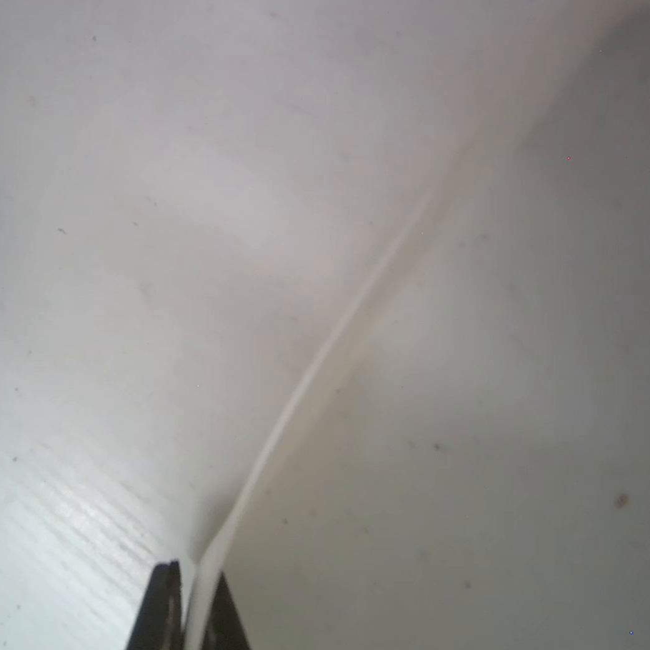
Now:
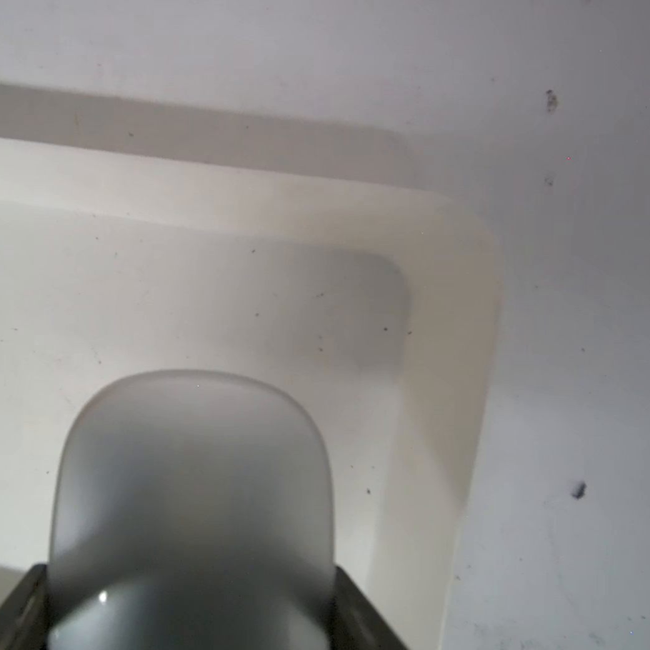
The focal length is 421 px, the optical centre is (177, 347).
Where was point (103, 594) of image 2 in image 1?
moved
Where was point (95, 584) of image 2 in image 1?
moved
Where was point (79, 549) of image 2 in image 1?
moved
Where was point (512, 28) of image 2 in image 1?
out of view
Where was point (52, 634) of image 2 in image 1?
moved
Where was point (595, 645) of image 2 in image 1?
out of view
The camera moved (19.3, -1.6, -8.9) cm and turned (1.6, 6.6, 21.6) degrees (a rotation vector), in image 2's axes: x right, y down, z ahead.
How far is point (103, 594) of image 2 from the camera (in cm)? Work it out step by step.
Match in image 1: it moved, so can't triangulate
Depth by eye ≈ 7.4 cm
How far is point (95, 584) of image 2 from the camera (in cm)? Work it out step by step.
Match in image 1: it moved, so can't triangulate
Depth by eye ≈ 7.5 cm
